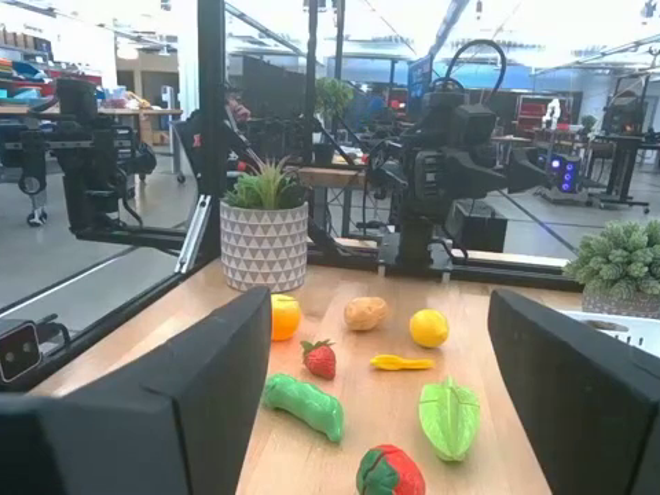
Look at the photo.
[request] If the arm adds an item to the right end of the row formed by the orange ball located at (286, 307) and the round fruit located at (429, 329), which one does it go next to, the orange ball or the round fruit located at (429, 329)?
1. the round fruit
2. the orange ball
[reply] 1
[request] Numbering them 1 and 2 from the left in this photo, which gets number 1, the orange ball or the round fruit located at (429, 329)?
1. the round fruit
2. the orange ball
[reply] 2
